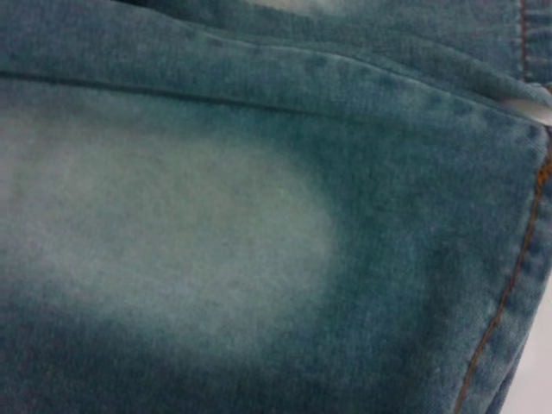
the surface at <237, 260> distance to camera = 22 cm.
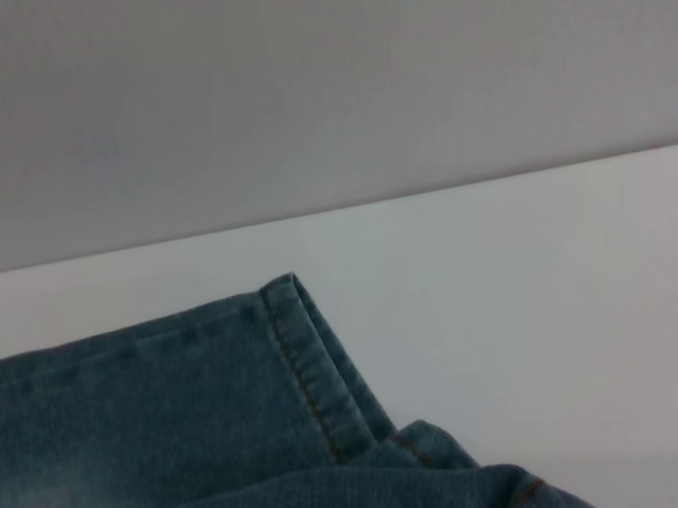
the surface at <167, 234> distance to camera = 34 cm.
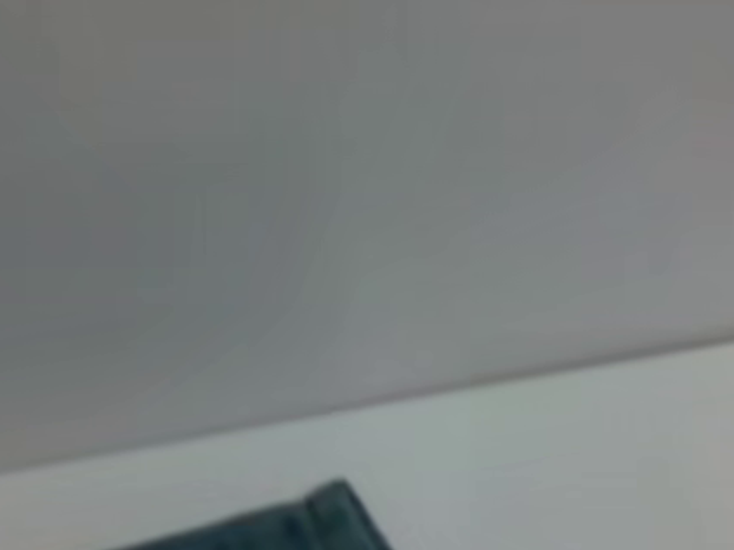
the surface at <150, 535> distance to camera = 41 cm.
